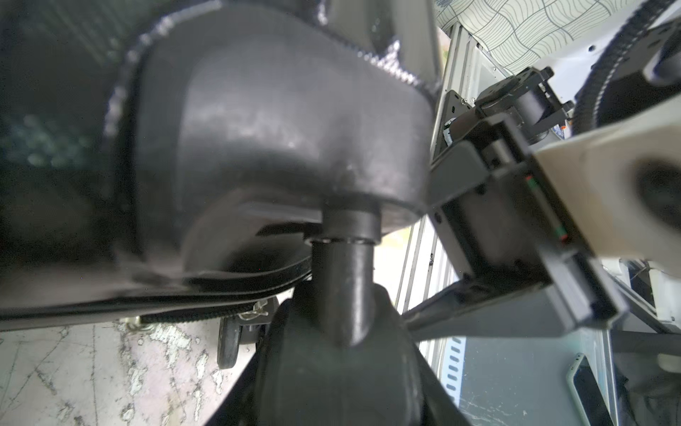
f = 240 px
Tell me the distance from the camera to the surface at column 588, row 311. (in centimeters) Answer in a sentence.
The surface at column 588, row 311 has a depth from the camera of 10.1 cm.
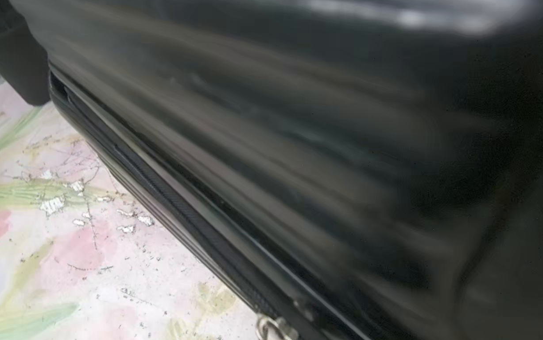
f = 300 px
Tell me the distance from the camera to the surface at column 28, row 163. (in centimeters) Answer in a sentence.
The surface at column 28, row 163 has a depth from the camera of 35.6 cm.
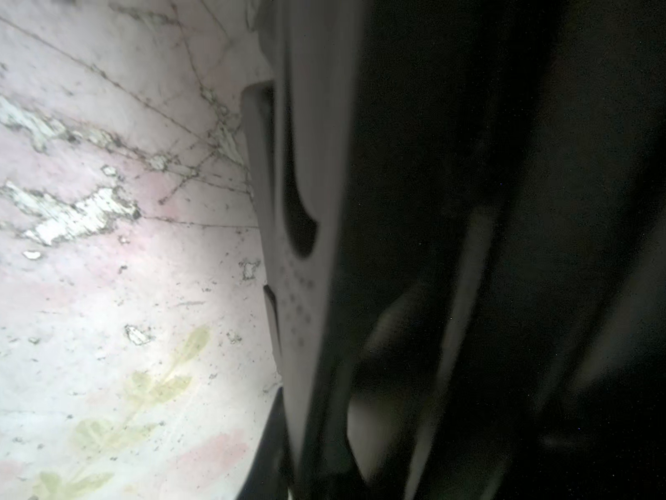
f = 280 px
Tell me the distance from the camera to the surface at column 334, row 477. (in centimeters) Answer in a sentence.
The surface at column 334, row 477 has a depth from the camera of 6.3 cm.
